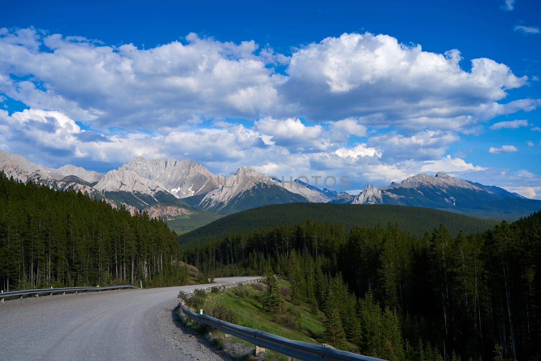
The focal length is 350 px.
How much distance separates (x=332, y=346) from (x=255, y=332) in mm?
35313

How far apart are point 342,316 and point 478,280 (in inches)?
806

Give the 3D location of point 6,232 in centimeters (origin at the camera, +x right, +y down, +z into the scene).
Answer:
(-3996, 783, 5238)

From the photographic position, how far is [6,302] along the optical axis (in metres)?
24.1

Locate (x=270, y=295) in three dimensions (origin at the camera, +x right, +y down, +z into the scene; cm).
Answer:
(-2, 1511, 4559)

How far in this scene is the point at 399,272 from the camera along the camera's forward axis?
63875 mm

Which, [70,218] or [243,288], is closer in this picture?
[243,288]

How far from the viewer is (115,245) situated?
66.3 meters

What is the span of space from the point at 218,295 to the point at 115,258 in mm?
38835

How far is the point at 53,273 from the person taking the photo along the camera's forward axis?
197ft

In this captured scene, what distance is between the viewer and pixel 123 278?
71.4 meters

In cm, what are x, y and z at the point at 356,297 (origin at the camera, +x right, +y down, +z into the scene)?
(1968, 2668, 7912)

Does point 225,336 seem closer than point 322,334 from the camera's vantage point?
Yes

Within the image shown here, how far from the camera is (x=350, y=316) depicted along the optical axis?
5034cm

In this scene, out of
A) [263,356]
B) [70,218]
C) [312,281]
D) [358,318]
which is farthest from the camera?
[312,281]

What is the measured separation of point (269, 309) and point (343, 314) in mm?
13935

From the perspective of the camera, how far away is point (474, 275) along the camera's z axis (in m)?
49.7

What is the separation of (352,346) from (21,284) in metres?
41.8

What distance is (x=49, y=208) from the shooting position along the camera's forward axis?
2680 inches

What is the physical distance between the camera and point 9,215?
53.6m

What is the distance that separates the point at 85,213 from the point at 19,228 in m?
19.7

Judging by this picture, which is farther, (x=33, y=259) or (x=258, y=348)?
(x=33, y=259)

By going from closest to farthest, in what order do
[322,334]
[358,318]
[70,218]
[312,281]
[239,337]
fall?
[239,337] → [322,334] → [358,318] → [70,218] → [312,281]
